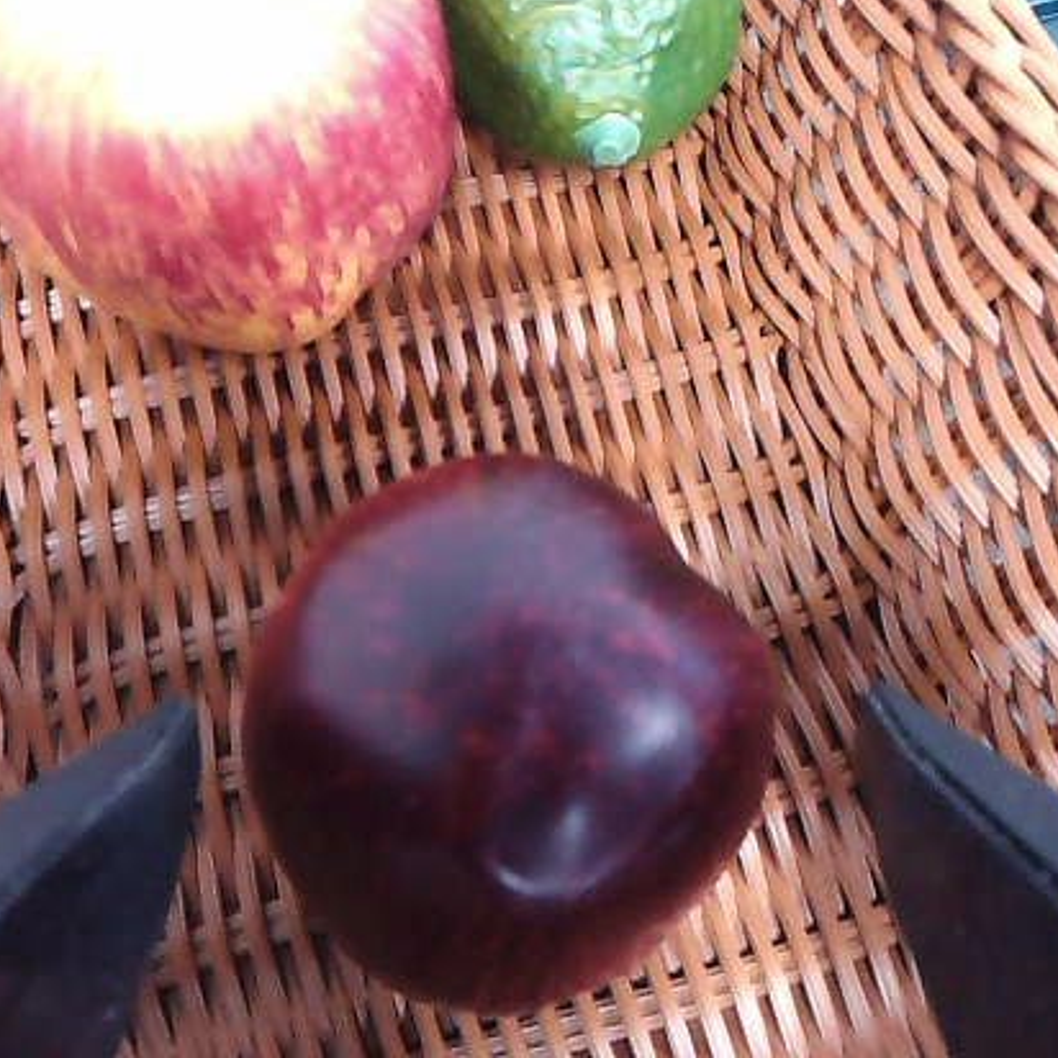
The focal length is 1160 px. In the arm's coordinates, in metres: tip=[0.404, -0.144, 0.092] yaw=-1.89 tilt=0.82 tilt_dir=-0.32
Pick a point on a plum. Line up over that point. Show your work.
Plum: pixel (509, 730)
Spot straight below the gripper: (542, 723)
Gap right in the picture ≈ -0.003 m
Gap up in the picture ≈ -0.002 m
Picture right, in the arm's axes = (cos(yaw), sin(yaw)) = (cos(-1.89), sin(-1.89)) = (-0.314, -0.949)
Picture up, in the arm's axes = (-sin(yaw), cos(yaw)) = (0.949, -0.314)
Move = gap right × picture right + gap up × picture up = -0.003 × (-0.314, -0.949) + (-0.002) × (0.949, -0.314) = (-0.001, 0.003) m
Target = tip + move = (0.404, -0.144) + (-0.001, 0.003) = (0.403, -0.141) m
Distance to move = √((-0.001)² + 0.003²) = 0.003 m
Lined up already (within 0.02 m)? 0.003 < 0.02, so yes
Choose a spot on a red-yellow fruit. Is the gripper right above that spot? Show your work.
Red-yellow fruit: pixel (193, 83)
Spot straight below the gripper: (542, 723)
Gap right in the picture ≈ -0.042 m
Gap up in the picture ≈ 0.075 m
Picture right, in the arm's axes = (cos(yaw), sin(yaw)) = (cos(-1.89), sin(-1.89)) = (-0.314, -0.949)
Picture up, in the arm's axes = (-sin(yaw), cos(yaw)) = (0.949, -0.314)
Move = gap right × picture right + gap up × picture up = -0.042 × (-0.314, -0.949) + 0.075 × (0.949, -0.314) = (0.084, 0.016) m
Target = tip + move = (0.404, -0.144) + (0.084, 0.016) = (0.488, -0.128) m
Distance to move = √(0.084² + 0.016²) = 0.086 m
Lined up (within 0.02 m)? 0.086 ≥ 0.02, so no
